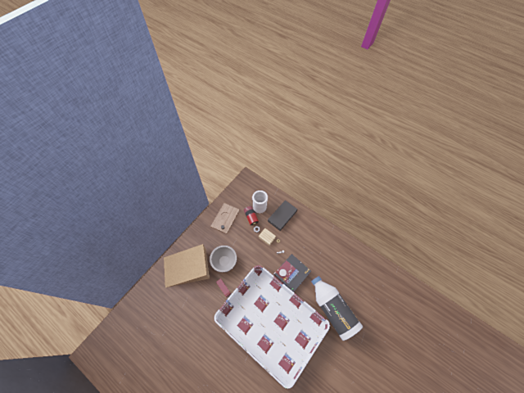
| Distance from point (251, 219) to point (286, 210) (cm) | 13 |
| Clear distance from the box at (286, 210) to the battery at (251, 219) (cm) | 3 |
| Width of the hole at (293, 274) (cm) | 3 |
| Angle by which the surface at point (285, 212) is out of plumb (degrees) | 90 |
